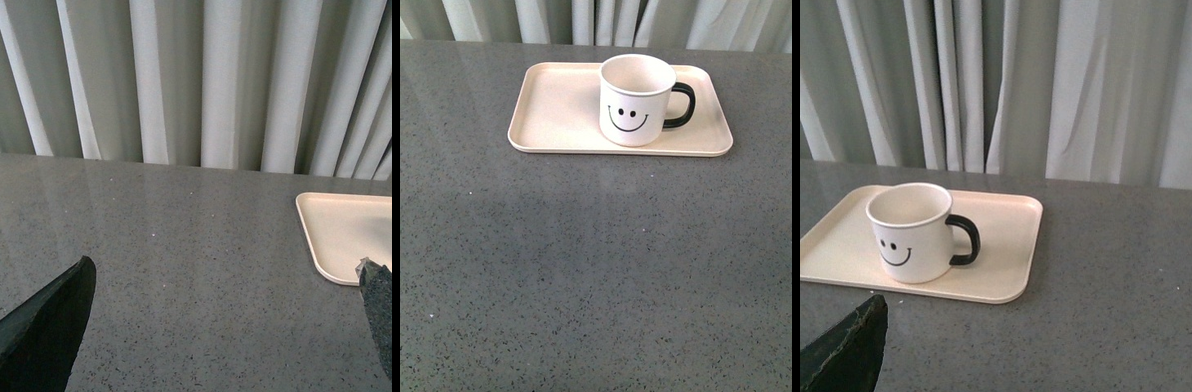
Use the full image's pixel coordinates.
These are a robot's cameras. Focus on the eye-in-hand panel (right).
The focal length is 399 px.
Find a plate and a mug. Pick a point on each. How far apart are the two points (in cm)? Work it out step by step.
Plate: pixel (999, 245), depth ≈ 52.3 cm
Mug: pixel (910, 231), depth ≈ 41.0 cm
Offset in the image plane ≈ 8.9 cm
Depth offset = 52.3 − 41.0 = 11.3 cm
Distance = √(offset in the image plane² + depth offset²) = √(8.9² + 11.3²) = 14.4 cm
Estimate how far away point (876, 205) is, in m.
0.458
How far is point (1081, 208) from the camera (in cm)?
61.1
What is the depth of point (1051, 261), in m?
0.498
